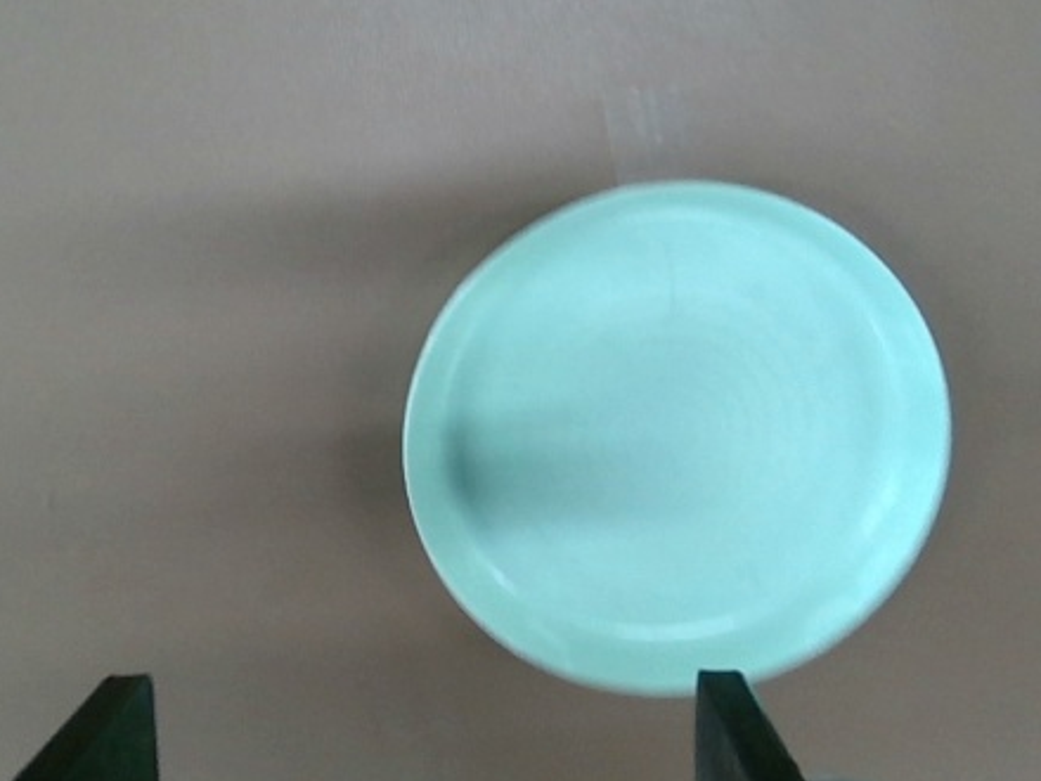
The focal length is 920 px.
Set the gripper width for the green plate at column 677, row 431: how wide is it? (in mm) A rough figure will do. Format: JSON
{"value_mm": 185}

